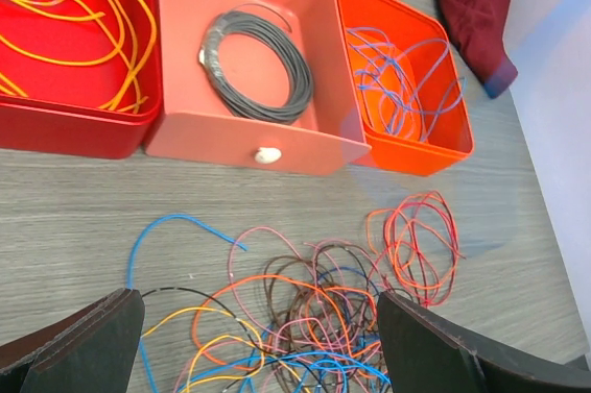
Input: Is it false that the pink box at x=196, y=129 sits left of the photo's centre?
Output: no
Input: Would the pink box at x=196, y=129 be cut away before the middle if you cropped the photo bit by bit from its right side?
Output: no
